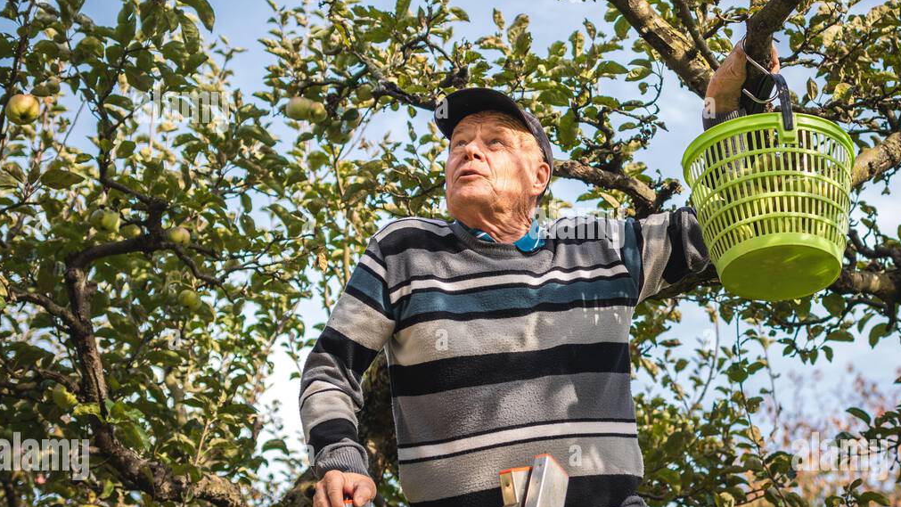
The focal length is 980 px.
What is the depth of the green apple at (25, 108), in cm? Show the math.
Edge pixels: (5, 108), (42, 108)
Real span ≈ 14.7 cm
Apparent span = 42 - 5 = 37 px
Depth = focal length · real span / apparent span = 980 · 14.7 / 37 = 389.4 cm
